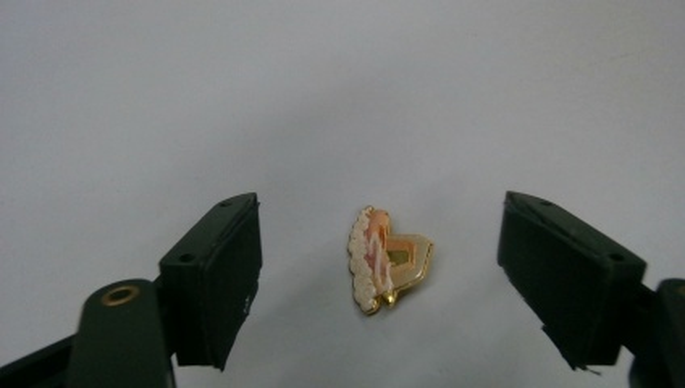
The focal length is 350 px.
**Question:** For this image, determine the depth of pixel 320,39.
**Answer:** 0.189m

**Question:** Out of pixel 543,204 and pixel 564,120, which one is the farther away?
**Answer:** pixel 564,120

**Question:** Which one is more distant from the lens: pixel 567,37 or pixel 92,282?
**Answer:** pixel 567,37

